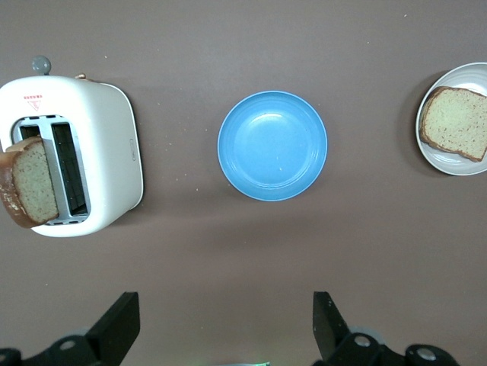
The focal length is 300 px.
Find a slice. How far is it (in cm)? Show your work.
Position in the image: (27, 196)
Endpoints: (16, 144), (34, 225)
Size in the image = √((34 - 16)² + (225 - 144)²) = 83 px
Actual size ≈ 10.1 cm
Distance = focal length × actual size / size in the image = 300 × 10.1 / 83 = 36.5 cm
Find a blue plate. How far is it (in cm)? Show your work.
Position in the image: (272, 144)
Endpoints: (272, 91), (272, 200)
Size in the image = 200 - 91 = 109 px
Actual size ≈ 19.8 cm
Distance = focal length × actual size / size in the image = 300 × 19.8 / 109 = 54.5 cm
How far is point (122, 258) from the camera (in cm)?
60.0
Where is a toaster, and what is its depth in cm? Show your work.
Position in the image: (81, 117)
Endpoints: (59, 76), (83, 234)
Size in the image = √((83 - 59)² + (234 - 76)²) = 160 px
Actual size ≈ 21.4 cm
Distance = focal length × actual size / size in the image = 300 × 21.4 / 160 = 40.1 cm
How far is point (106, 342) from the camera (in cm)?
11.5
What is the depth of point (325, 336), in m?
0.125
